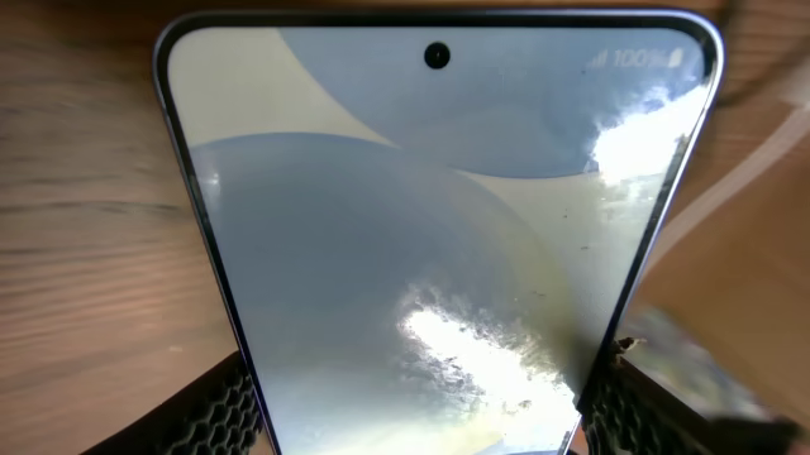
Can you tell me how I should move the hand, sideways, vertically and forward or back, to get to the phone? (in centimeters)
0.5cm to the right; 5.4cm up; 0.8cm back
